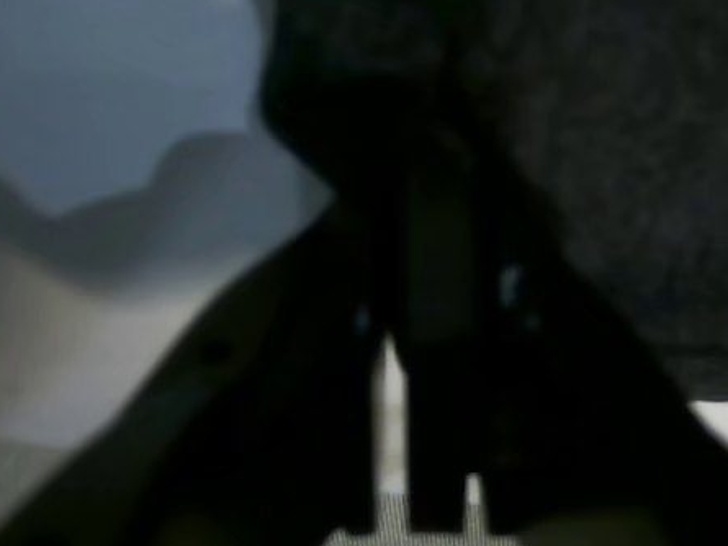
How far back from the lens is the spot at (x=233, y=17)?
The spot at (x=233, y=17) is at a depth of 12.1cm.
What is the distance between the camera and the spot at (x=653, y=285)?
The distance between the camera and the spot at (x=653, y=285) comes out to 13.5cm.
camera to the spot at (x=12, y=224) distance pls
In this image, the depth of the spot at (x=12, y=224) is roughly 13.4cm.
